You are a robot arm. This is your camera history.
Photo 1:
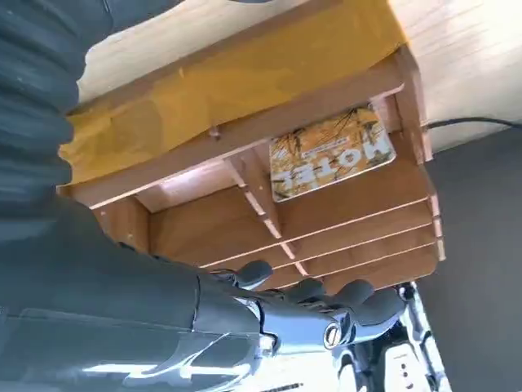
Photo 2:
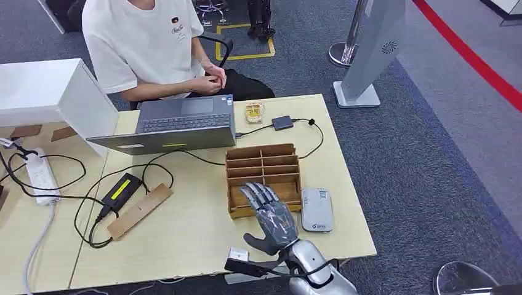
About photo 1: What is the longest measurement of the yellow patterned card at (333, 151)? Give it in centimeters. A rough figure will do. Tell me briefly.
Around 6 cm long.
